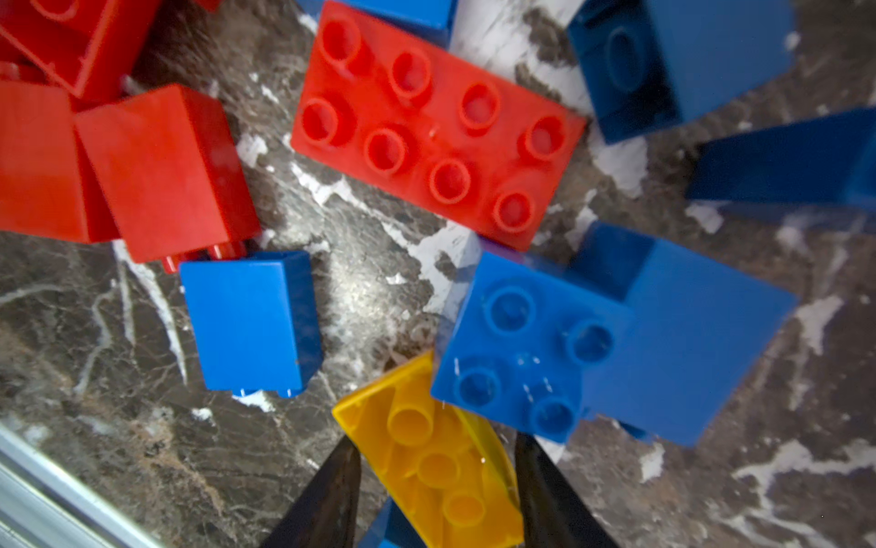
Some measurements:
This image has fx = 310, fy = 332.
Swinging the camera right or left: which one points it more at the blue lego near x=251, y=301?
left
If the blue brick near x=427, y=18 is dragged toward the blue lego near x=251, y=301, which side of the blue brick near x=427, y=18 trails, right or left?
right
